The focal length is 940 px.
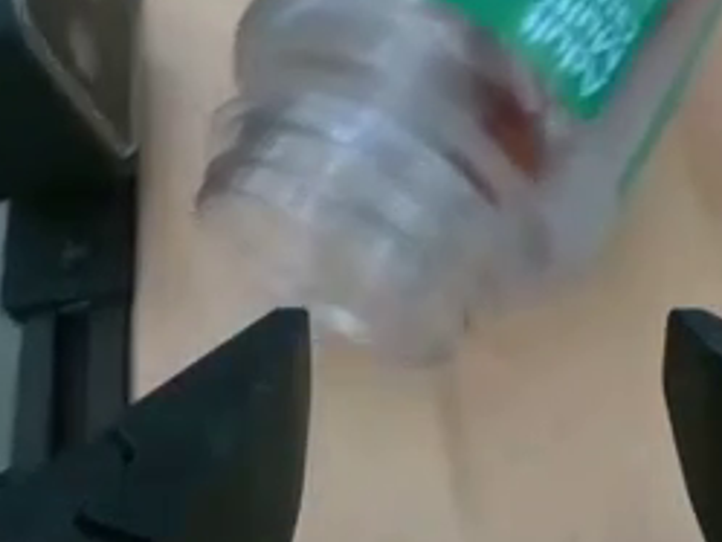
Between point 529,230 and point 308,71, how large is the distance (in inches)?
1.48

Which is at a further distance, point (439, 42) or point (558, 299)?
point (558, 299)

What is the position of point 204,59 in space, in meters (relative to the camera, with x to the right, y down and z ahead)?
(-0.033, -0.045, 0.197)

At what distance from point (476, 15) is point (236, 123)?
0.119 ft

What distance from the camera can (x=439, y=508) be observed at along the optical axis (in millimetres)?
150

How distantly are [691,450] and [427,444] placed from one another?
2.41 inches

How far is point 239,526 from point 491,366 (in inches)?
3.38

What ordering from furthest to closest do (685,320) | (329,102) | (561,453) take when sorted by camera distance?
(561,453), (329,102), (685,320)

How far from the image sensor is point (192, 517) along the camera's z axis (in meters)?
0.068

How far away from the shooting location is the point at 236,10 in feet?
0.664

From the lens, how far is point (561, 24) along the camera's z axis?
0.122 m

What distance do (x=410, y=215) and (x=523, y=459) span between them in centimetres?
5.2

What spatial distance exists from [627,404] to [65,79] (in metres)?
0.104

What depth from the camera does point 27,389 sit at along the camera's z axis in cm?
16.7

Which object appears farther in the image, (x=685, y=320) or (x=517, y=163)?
(x=517, y=163)

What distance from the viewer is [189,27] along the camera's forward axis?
202 mm

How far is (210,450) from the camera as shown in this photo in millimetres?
72

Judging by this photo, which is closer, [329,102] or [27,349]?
[329,102]

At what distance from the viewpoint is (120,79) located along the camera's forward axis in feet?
0.566

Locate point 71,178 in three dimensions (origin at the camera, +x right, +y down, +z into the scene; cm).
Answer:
(-5.1, -1.7, 16.8)

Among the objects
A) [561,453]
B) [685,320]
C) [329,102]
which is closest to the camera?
[685,320]

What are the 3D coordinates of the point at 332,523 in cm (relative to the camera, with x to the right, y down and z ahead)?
(-0.4, 3.9, 15.1)

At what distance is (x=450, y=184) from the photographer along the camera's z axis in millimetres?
122
